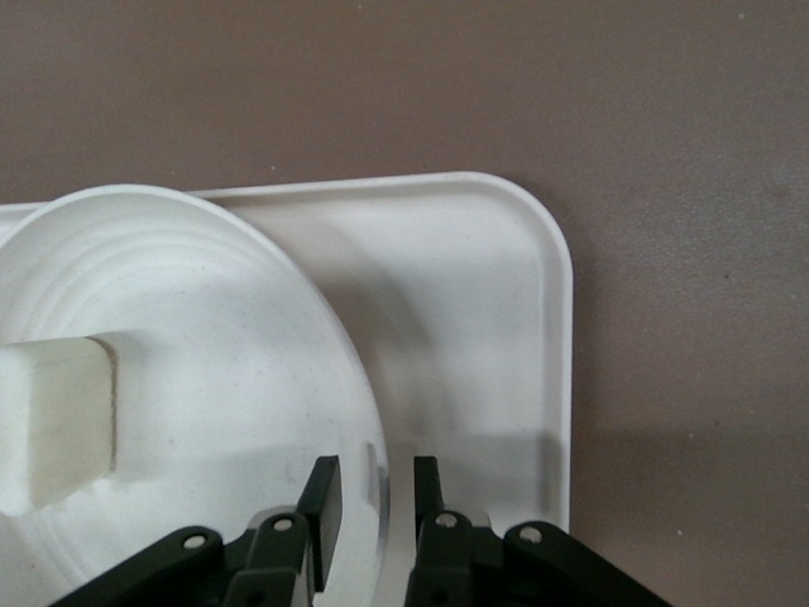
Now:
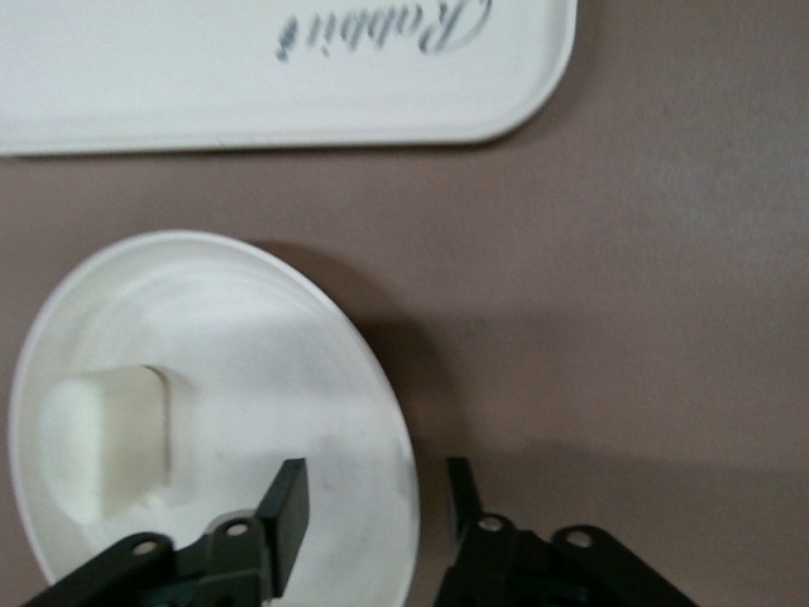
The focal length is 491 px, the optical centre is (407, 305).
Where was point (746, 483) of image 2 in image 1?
out of view
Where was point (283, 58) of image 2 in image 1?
out of view
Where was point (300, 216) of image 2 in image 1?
out of view
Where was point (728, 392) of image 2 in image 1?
out of view
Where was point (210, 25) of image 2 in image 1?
out of view
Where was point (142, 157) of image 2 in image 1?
out of view
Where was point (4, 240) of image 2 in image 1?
out of view
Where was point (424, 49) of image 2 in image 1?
out of view
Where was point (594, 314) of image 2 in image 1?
out of view
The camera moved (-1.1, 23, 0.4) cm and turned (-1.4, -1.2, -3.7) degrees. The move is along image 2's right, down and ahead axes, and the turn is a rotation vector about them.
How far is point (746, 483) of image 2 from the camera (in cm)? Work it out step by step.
Match in image 1: out of view, so can't triangulate
Depth by eye ≈ 15.7 cm
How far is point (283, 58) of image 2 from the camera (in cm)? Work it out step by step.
Match in image 1: out of view, so can't triangulate
Depth by eye ≈ 18.8 cm
